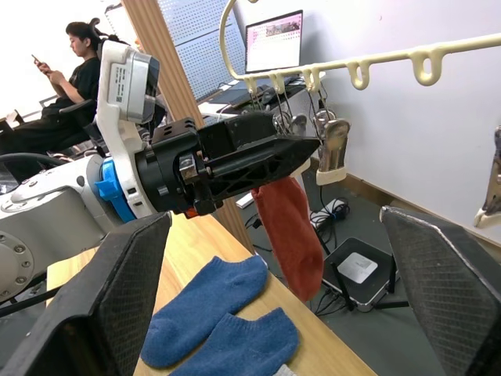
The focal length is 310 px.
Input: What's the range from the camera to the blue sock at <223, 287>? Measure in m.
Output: 0.415 m or so.
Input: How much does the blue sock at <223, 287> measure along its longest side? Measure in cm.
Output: I make the blue sock at <223, 287> about 18.9 cm.
